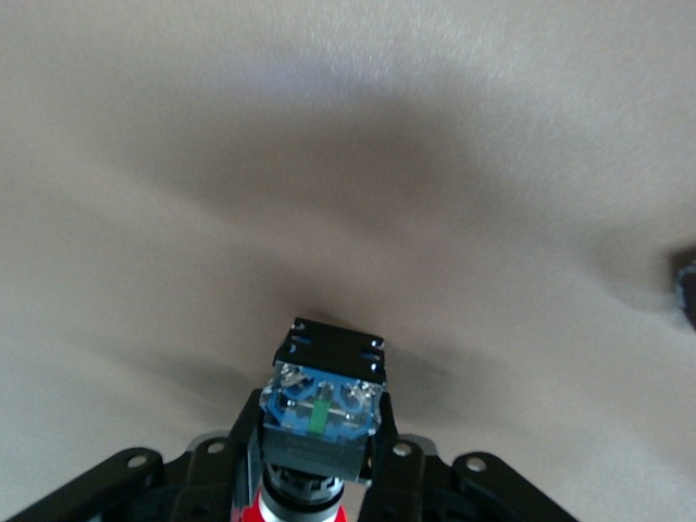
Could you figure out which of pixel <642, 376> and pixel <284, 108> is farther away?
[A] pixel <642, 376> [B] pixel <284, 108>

A

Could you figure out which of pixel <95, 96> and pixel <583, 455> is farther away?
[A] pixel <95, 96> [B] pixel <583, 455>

B

